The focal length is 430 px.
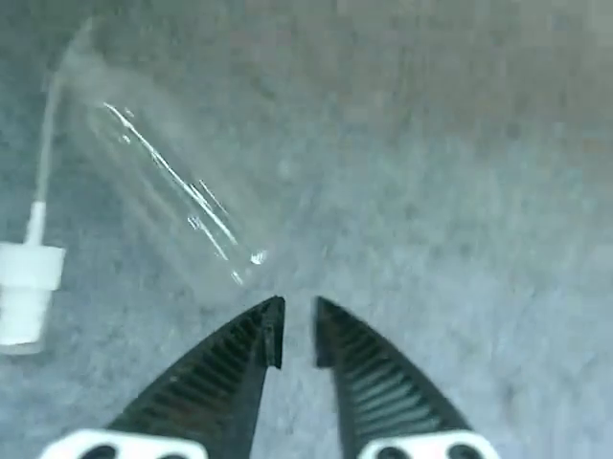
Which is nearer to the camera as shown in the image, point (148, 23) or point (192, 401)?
point (192, 401)

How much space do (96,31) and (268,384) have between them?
175mm

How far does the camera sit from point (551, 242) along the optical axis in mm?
211

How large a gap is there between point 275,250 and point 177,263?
42 mm

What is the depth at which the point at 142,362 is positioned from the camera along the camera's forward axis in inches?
7.00

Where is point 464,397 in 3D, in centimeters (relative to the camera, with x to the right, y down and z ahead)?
(6.6, 7.5, 19.5)

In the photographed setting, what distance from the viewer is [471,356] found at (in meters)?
0.20

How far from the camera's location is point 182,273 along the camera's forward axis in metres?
0.18

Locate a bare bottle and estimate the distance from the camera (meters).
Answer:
[162,182], 0.190 meters

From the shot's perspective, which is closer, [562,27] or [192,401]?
[192,401]

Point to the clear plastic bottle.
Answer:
[162, 207]

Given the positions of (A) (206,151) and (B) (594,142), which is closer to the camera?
(A) (206,151)

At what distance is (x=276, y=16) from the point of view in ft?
0.68

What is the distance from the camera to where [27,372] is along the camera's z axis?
0.17 m

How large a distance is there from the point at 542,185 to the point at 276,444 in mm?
174

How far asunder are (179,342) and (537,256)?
170 millimetres

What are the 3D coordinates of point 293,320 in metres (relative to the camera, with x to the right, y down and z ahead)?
(-0.010, 0.040, 0.189)

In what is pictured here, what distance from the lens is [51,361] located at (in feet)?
0.57

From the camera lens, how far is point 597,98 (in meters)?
0.23
